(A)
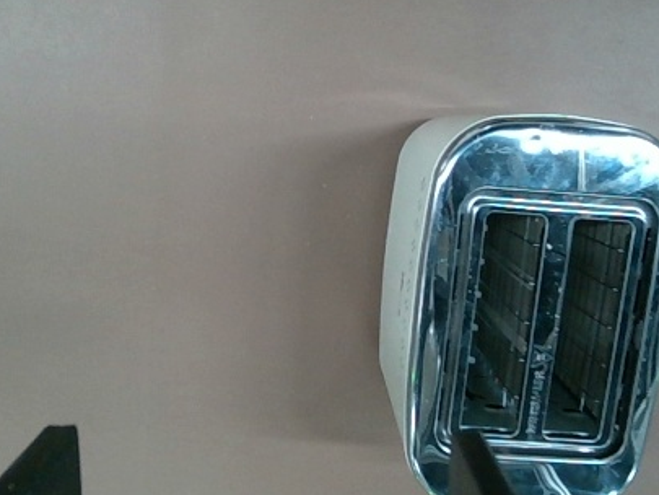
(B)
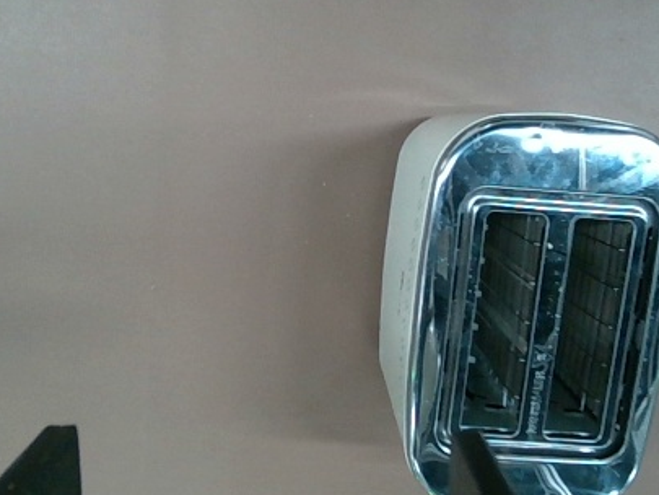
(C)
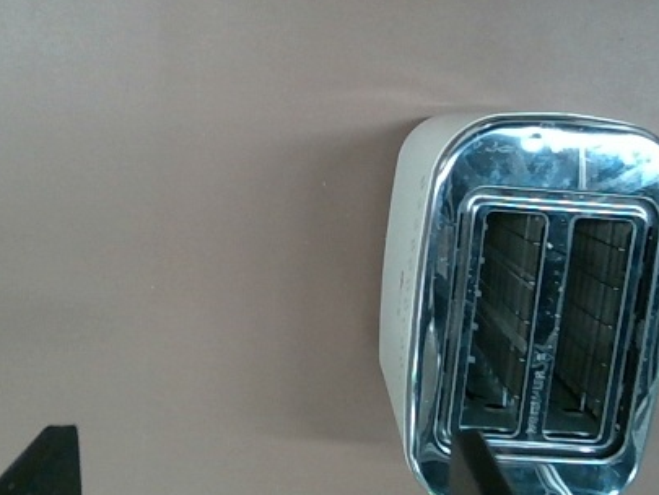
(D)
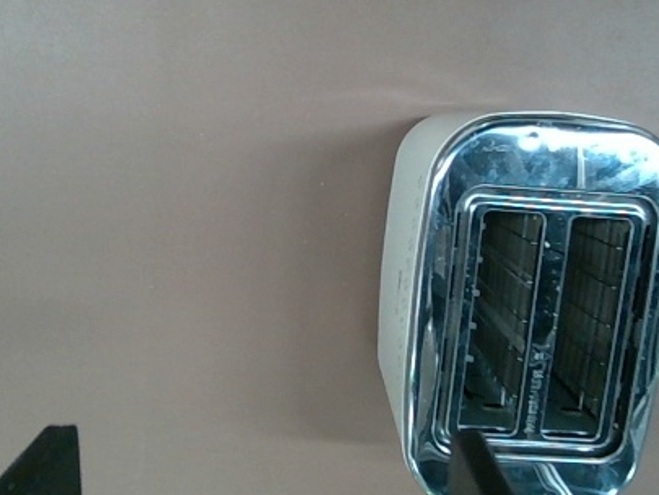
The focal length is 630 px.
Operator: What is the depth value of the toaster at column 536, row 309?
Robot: 381 mm
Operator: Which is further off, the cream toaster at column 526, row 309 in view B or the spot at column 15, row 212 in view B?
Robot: The spot at column 15, row 212 in view B
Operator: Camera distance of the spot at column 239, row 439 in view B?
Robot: 582 mm
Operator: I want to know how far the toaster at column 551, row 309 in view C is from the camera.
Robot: 381 mm
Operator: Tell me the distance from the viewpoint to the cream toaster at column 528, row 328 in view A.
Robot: 390 mm
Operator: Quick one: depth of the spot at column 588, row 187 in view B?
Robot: 361 mm
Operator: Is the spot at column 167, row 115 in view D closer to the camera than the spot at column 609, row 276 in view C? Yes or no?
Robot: No
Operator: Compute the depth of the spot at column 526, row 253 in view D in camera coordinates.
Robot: 382 mm
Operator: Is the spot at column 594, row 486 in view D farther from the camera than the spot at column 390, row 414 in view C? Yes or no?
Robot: No
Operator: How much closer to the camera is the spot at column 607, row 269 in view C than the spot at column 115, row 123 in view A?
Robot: 125 mm
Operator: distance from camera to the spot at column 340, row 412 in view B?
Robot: 580 mm
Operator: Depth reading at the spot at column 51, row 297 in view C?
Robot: 549 mm
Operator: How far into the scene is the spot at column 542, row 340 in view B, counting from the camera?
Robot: 386 mm
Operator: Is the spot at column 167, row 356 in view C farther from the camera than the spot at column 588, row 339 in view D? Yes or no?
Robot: Yes
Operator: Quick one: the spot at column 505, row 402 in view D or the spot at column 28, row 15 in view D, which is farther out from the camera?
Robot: The spot at column 28, row 15 in view D
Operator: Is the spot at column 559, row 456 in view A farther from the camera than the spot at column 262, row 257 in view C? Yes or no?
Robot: No
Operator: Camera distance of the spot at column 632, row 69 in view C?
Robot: 524 mm
